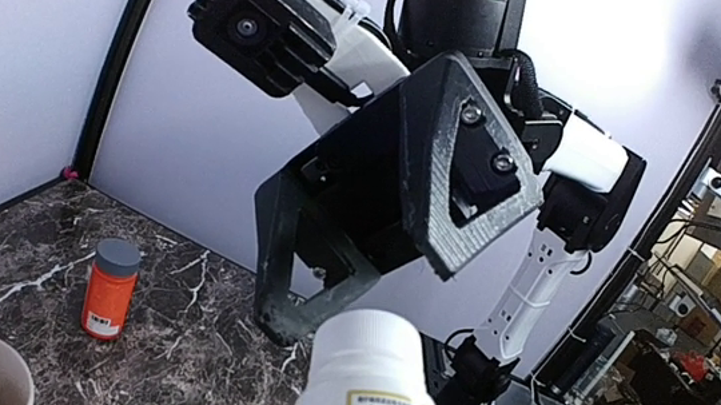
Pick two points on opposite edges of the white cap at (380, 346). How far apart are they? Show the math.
Actual size ≈ 2.7 cm
Edges: (312, 345), (420, 347)
Apparent size = √((420 − 312)² + (347 − 345)²) = 108 px
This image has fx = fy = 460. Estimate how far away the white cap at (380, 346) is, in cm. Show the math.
Distance = focal length × actual size ÷ apparent size = 460 × 2.7 ÷ 108 = 11.5 cm
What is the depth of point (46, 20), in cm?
47.5
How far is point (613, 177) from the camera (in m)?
0.408
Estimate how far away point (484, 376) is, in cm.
59.6
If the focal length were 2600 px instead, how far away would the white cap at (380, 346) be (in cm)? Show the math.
Distance = focal length × actual size ÷ apparent size = 2600 × 2.7 ÷ 108 = 65.0 cm
